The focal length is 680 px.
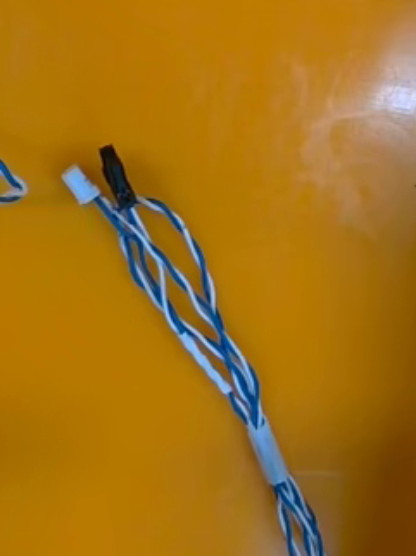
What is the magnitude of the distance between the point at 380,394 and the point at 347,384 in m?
0.010

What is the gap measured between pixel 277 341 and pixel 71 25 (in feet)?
0.303

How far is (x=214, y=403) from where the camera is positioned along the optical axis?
18.0cm

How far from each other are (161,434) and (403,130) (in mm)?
100

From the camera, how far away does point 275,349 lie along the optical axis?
0.590ft

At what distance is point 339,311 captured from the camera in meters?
0.181

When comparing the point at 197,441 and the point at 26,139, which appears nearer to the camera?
the point at 26,139

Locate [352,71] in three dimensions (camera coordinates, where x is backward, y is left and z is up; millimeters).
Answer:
(-166, -35, 50)

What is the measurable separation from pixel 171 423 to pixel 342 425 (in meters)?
0.048

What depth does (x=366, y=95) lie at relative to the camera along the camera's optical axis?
16.8 cm

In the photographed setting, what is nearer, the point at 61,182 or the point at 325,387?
the point at 61,182

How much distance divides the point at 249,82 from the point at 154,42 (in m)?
0.024

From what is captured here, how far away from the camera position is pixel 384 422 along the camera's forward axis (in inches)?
7.52

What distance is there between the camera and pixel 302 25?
0.161 metres

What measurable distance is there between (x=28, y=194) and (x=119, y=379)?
0.052 metres

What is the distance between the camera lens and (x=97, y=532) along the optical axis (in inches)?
7.24

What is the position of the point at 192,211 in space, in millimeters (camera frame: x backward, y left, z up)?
(-167, 4, 16)

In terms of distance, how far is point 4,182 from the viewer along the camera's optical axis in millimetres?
158

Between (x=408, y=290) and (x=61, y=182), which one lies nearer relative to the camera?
(x=61, y=182)

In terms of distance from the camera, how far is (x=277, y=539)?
19.4 cm

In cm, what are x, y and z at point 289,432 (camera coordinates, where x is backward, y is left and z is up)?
(-18.7, -2.2, -4.2)
